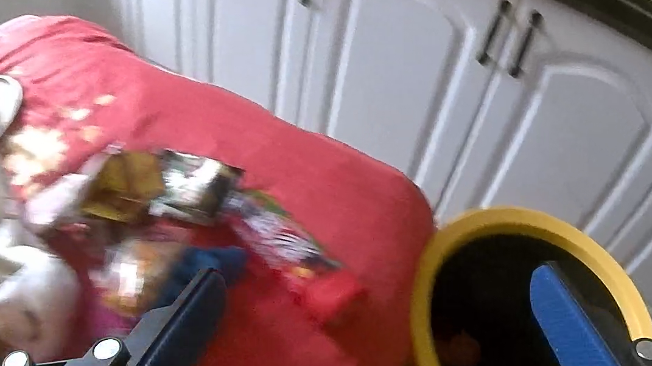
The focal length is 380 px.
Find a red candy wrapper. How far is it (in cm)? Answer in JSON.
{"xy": [321, 286], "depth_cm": 17.8}
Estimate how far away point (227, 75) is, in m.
0.958
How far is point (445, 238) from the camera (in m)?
0.326
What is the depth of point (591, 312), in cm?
8.0
